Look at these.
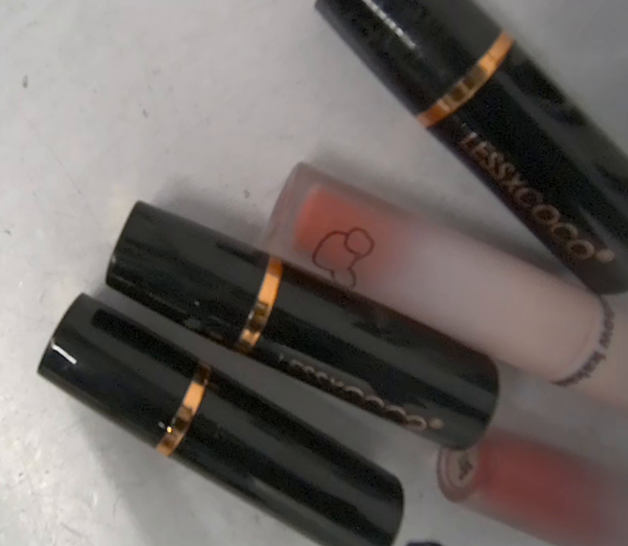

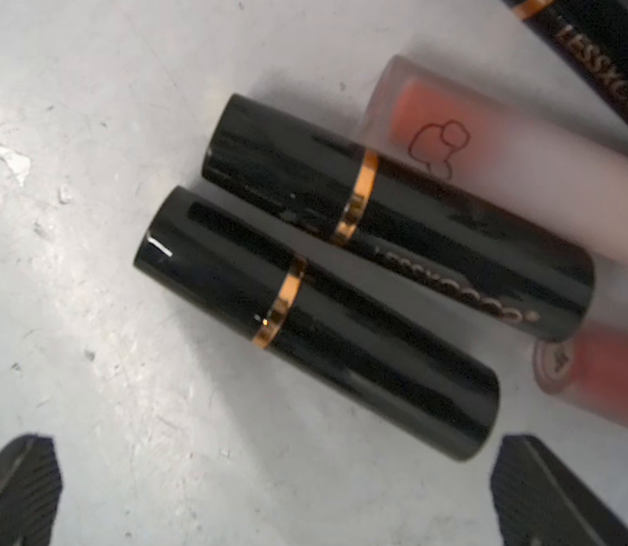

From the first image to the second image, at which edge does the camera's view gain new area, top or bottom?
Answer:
Bottom
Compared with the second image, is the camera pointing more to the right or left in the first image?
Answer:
Right
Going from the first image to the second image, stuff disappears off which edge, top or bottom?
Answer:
Top
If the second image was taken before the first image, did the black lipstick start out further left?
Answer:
No
